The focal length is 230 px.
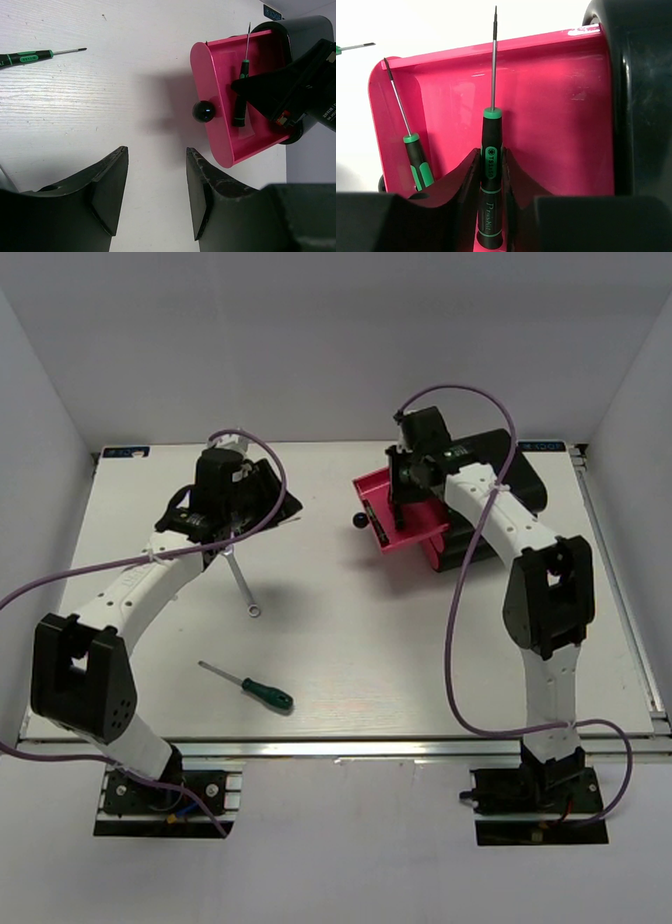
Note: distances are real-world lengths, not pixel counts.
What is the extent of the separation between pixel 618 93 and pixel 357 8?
0.317m

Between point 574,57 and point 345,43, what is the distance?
29.1cm

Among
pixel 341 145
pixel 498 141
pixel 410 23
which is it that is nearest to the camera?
pixel 498 141

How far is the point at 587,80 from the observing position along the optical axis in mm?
123

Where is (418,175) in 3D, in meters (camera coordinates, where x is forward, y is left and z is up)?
(0.158, 0.059, -0.034)

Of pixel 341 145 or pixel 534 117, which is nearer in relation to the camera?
pixel 534 117

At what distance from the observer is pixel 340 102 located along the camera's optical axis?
0.981 feet

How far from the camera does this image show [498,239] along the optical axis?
14.0 cm

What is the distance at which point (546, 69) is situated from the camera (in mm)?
132

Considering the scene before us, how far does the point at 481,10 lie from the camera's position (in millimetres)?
254

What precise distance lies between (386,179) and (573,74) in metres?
0.128

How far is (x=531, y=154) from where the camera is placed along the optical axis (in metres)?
0.147

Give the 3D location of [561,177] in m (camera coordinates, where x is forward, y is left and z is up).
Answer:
(0.142, -0.036, -0.032)

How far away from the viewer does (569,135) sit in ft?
0.442

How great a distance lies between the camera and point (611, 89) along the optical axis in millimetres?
84

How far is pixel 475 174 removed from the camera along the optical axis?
0.118 m

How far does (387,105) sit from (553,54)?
10.6 cm

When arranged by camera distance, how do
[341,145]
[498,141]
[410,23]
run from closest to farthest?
[498,141] < [410,23] < [341,145]

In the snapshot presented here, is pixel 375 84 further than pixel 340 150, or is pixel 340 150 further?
pixel 340 150

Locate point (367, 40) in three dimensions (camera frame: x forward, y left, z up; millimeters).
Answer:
(279, 167, 104)

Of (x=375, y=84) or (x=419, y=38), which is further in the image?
(x=419, y=38)

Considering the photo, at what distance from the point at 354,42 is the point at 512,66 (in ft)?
0.811

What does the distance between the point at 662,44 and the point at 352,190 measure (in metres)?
0.380
